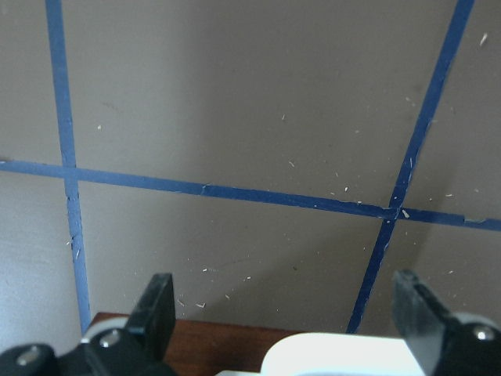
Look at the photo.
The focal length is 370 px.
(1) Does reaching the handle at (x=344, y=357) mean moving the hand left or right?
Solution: Right.
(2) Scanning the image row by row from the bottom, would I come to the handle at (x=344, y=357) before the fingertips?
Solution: Yes.
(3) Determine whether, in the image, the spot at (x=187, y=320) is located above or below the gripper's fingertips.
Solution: Below.
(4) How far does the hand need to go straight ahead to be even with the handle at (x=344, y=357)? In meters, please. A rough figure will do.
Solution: About 0.02 m.
